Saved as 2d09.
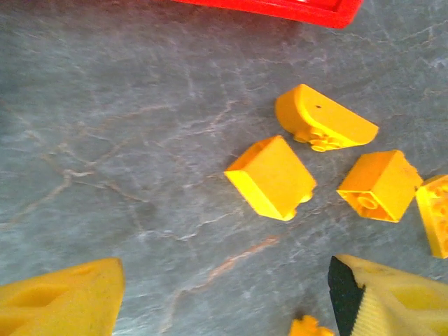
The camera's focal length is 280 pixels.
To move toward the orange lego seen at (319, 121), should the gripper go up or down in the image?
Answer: up
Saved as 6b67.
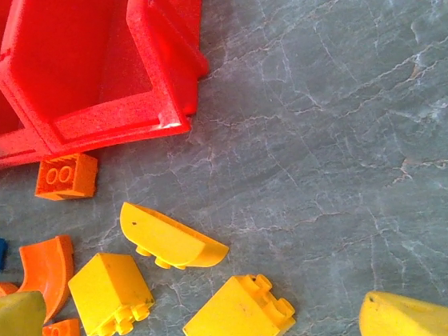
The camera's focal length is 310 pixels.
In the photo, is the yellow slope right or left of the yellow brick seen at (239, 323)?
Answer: left
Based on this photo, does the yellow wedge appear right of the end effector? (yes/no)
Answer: no
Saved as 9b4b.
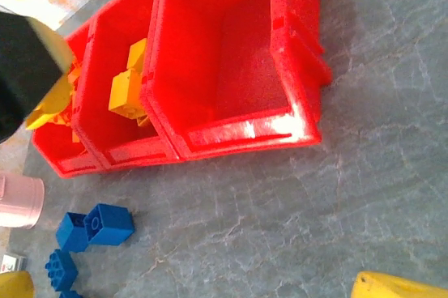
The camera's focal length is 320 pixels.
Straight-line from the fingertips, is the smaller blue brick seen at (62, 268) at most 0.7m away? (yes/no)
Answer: yes
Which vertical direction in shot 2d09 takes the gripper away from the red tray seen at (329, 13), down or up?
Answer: down
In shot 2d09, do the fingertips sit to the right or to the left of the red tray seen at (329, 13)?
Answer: left
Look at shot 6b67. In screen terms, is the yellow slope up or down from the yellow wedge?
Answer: down
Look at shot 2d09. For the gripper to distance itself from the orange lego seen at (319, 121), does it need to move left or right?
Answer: left
